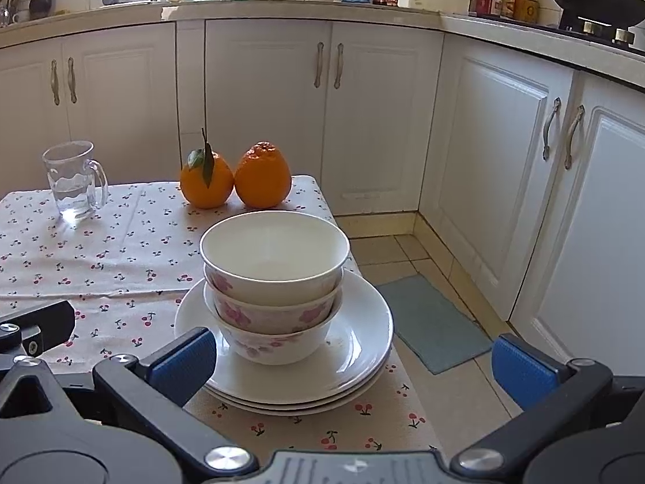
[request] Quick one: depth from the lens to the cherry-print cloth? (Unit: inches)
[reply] approx. 17.7 inches
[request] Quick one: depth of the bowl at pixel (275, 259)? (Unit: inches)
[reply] approx. 13.3 inches
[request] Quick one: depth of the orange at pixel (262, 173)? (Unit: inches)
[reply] approx. 22.4 inches
